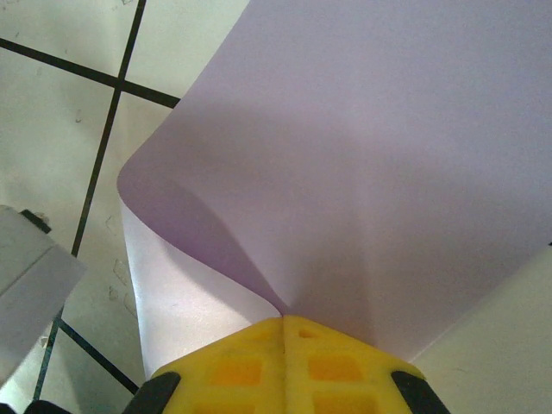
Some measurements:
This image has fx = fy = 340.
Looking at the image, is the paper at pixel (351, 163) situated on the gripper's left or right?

right

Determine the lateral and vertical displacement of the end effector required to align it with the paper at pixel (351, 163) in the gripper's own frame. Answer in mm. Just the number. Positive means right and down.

17, -44

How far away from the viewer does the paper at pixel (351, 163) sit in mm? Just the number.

87

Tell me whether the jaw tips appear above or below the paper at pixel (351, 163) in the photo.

below

